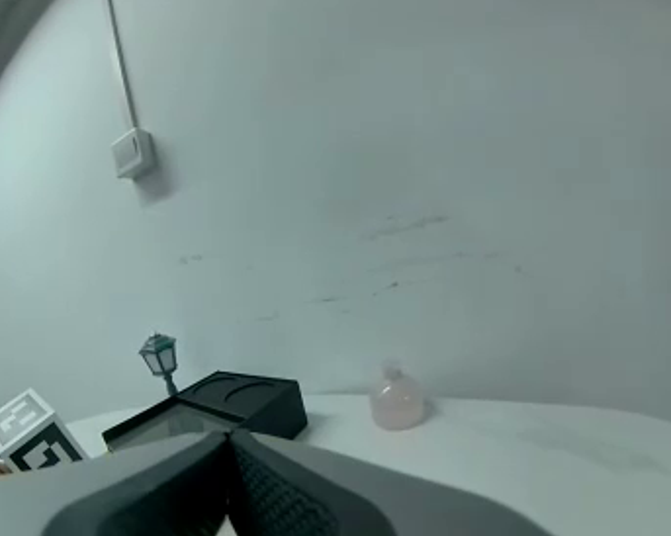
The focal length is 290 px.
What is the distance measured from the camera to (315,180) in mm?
492

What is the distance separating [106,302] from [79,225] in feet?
0.785

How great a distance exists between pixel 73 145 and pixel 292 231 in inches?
27.67

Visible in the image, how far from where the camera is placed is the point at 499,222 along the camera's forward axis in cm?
45.1

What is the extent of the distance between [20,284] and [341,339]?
1.224 metres

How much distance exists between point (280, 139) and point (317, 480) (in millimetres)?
514

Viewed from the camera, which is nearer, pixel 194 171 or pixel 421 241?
pixel 421 241

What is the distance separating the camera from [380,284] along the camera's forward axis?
0.494 meters

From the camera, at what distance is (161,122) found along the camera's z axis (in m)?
0.526

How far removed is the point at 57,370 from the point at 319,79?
1.230m

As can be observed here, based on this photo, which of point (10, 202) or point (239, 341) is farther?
point (10, 202)

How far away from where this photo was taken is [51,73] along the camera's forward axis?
1.867 ft

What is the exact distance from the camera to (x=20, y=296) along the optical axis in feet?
2.369

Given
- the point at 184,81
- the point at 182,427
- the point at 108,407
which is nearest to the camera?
the point at 182,427

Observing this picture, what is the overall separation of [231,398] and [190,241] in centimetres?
32.6

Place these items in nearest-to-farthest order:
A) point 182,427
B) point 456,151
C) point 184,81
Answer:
point 182,427, point 456,151, point 184,81

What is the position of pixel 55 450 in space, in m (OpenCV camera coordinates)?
(-0.232, 0.164, 0.151)

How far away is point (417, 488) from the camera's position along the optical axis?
0.071 m

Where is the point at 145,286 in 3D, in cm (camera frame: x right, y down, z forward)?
(-43.2, 3.9, 58.1)

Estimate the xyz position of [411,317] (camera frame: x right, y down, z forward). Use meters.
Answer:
(0.125, 0.079, 0.491)

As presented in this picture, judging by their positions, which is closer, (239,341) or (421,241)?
(421,241)

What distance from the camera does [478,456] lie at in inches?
12.19

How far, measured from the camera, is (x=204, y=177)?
1.721 ft
